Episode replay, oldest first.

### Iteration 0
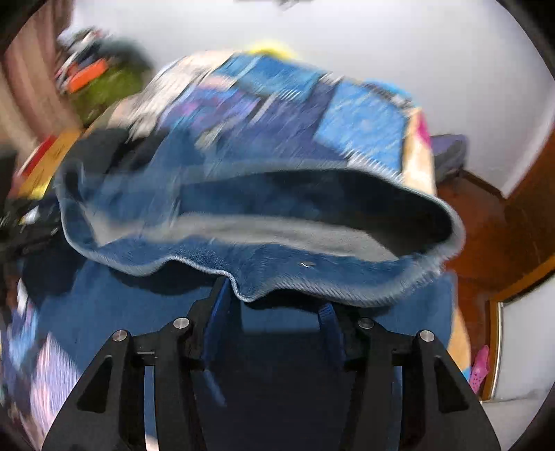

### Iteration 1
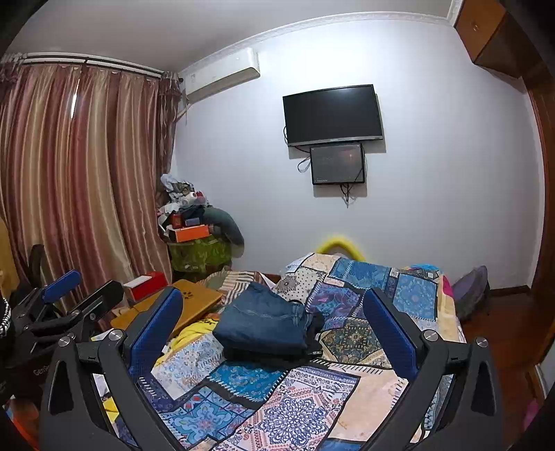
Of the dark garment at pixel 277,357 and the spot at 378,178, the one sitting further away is the spot at 378,178.
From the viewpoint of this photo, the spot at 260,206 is seventy-two inches away.
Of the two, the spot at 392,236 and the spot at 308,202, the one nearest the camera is the spot at 392,236.
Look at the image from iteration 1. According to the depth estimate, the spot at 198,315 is thirty-three inches from the camera.
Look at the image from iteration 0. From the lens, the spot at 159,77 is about fifteen inches away.
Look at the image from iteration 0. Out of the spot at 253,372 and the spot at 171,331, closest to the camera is the spot at 171,331.
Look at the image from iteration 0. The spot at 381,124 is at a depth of sixteen inches.
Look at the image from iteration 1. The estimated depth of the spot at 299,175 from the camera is sixty-four inches.
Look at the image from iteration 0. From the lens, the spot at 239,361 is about four inches away.
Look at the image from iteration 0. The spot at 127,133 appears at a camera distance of thirteen inches.
